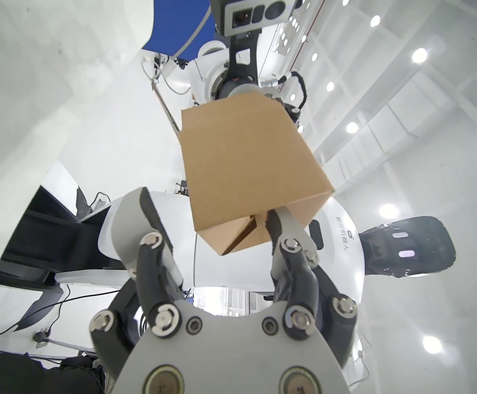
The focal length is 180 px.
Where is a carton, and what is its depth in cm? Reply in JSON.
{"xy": [245, 160], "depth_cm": 11.8}
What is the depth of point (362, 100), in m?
4.515
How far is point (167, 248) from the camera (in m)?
0.086
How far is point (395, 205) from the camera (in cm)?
379.0
